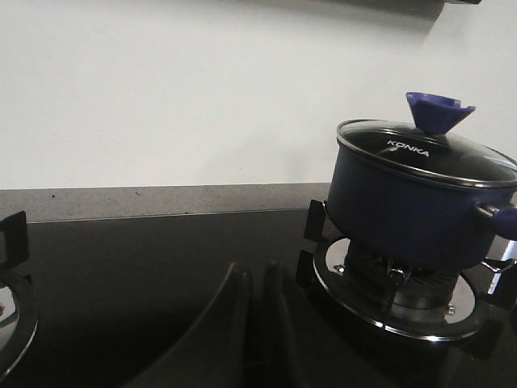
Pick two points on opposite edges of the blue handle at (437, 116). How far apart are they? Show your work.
Real size ≈ 3.6 cm
Edge pixels: (435, 134), (441, 96)
Size in the image = √((441 - 435)² + (134 - 96)²) = 38 px
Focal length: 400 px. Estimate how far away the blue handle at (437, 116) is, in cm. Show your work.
Depth = focal length × real size / size in the image = 400 × 3.6 / 38 = 37.9 cm
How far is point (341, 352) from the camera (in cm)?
7.1
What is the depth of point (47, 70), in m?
0.469
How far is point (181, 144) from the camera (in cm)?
56.2
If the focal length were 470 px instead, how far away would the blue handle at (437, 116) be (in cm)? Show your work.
Depth = focal length × real size / size in the image = 470 × 3.6 / 38 = 44.5 cm
